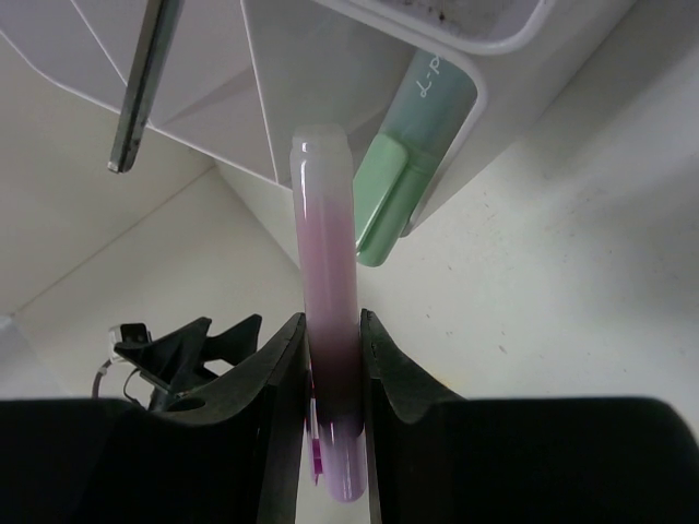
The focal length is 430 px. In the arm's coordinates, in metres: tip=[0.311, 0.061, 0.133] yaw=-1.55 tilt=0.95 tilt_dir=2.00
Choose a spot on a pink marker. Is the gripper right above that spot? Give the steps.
Pink marker: pixel (324, 252)
Going straight down, the gripper lands at: (552, 154)
Error right in the picture: about -0.003 m
Error up in the picture: about 0.051 m (as if seen from straight overhead; perspective puts the point's pixel below the landing spot)
Picture right, in the arm's axes = (cos(yaw), sin(yaw)) = (cos(-1.55), sin(-1.55)) = (0.021, -1.000)
Picture up, in the arm's axes = (-sin(yaw), cos(yaw)) = (1.000, 0.021)
Move = error right * picture right + error up * picture up = -0.003 * (0.021, -1.000) + 0.051 * (1.000, 0.021) = (0.051, 0.004) m
Target = tip + move = (0.311, 0.061) + (0.051, 0.004) = (0.362, 0.065) m
Distance to move = sqrt(0.051^2 + 0.004^2) = 0.051 m
Lined up (within 0.02 m)? 0.051 >= 0.02, so no
